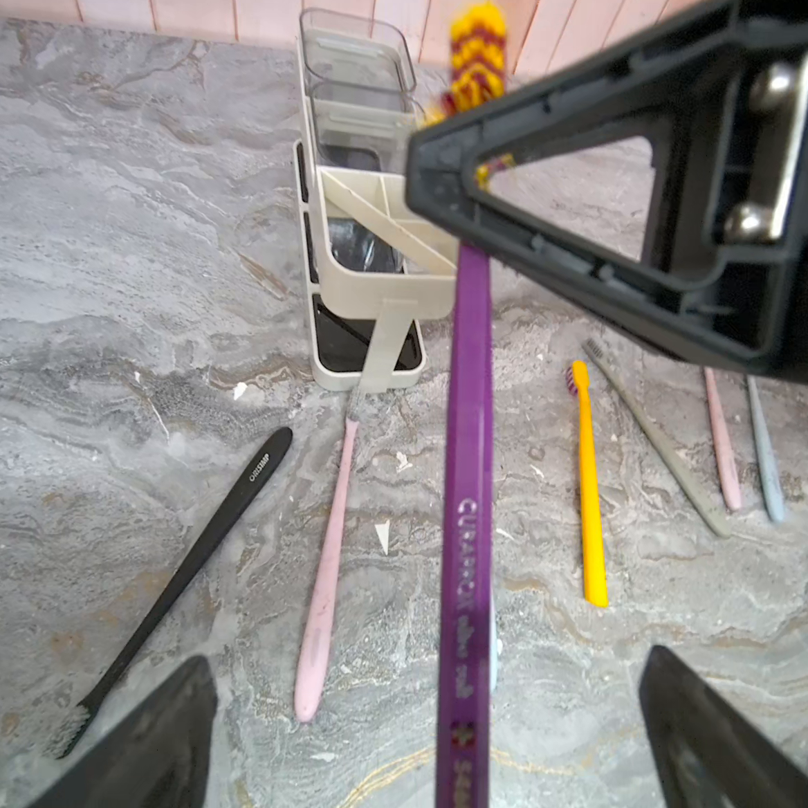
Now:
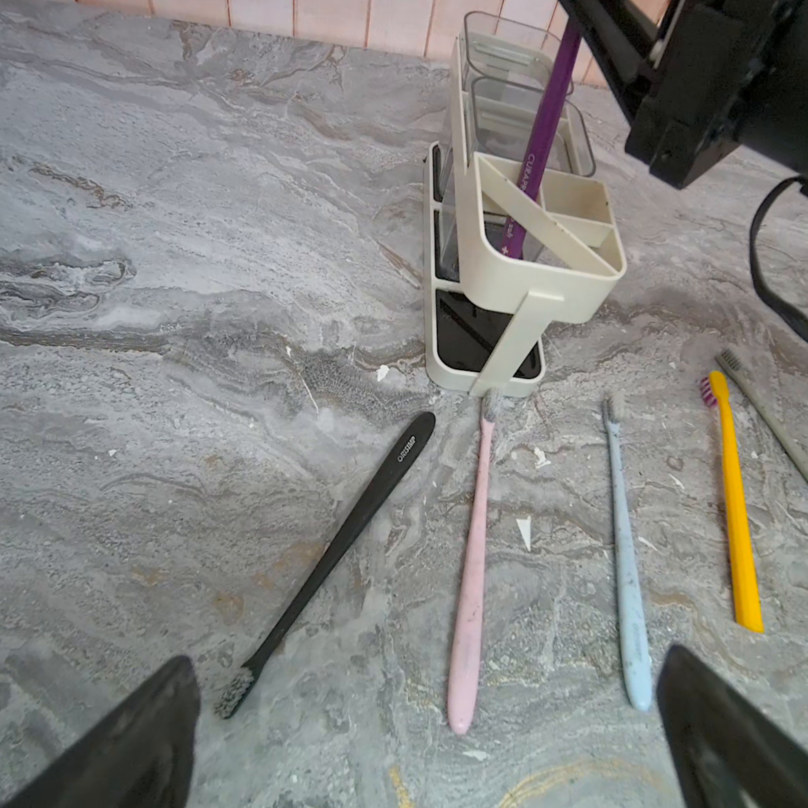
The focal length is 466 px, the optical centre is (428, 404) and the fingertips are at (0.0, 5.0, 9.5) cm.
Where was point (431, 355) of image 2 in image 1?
[307, 361]
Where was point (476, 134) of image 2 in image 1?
[323, 140]
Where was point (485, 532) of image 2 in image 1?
[340, 537]
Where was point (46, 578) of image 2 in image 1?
out of view
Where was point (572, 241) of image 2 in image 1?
[418, 245]
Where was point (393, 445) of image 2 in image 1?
[247, 464]
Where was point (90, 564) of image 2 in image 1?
out of view
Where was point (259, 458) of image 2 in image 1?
[102, 491]
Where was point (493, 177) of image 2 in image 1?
[336, 188]
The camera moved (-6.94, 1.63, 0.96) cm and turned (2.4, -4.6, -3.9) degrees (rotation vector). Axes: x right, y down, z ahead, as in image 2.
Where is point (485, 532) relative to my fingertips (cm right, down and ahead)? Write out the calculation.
Same point in image 1: (340, 537)
Lens distortion: small
Corrected for the turn = (340, 537) rotated by (-2.4, 4.6, 3.9) degrees = (368, 551)
Disparity in x = 368 - 485 = -117 px
Pixels from centre = 368 - 428 = -60 px
Depth = (focal length * move right - pixels from centre * move ahead) / disparity = (466 * (-6.94) - (-60) * 0.96) / (-117) = (-3234.04 - (-57.6)) / (-117) = -3176.44 / (-117) = 27.1 cm
Right of the camera ≈ 3.3 cm
Down from the camera ≈ 6.9 cm
From the fingertips = (right, down, depth) - fingertips = (3.3, 6.9, 27.1) - (0.0, 5.0, 9.5) = (3.3, 1.9, 17.6) cm
Between the fingers? no
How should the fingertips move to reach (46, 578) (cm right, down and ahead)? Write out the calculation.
Same point in image 1: out of view, so can't triangulate
Depth ≈ 22.0 cm
Right of the camera ≈ -18.0 cm
Down from the camera ≈ 7.7 cm
From the fingertips = (right, down, depth) - fingertips = (-18.0, 7.7, 22.0) - (0.0, 5.0, 9.5) = (-18.0, 2.7, 12.5) cm
Between the fingers? no
